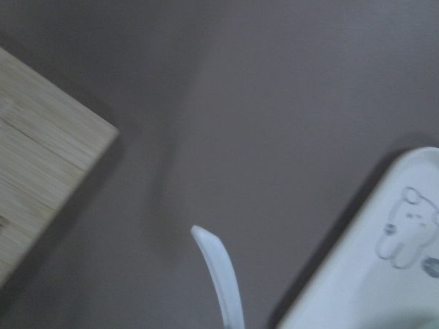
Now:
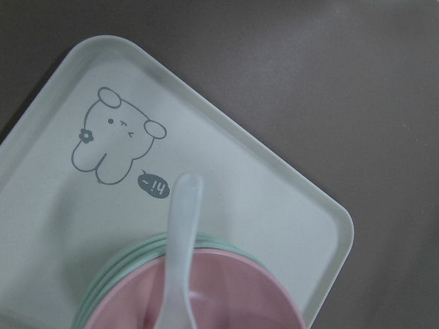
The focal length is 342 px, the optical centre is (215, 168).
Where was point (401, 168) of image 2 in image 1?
out of view
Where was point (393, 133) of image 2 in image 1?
out of view
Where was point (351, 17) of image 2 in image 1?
out of view
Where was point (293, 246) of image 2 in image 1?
out of view
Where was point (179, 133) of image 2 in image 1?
out of view
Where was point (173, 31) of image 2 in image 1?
out of view
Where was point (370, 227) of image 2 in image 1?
out of view
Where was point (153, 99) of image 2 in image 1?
out of view
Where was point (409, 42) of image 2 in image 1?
out of view
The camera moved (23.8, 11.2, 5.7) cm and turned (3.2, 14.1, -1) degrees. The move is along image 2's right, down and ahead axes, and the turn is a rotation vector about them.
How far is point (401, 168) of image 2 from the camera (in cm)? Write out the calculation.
In image 1: out of view, so can't triangulate
Depth by eye ≈ 38.2 cm
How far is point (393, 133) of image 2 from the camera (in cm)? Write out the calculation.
In image 1: out of view, so can't triangulate
Depth by eye ≈ 37.5 cm
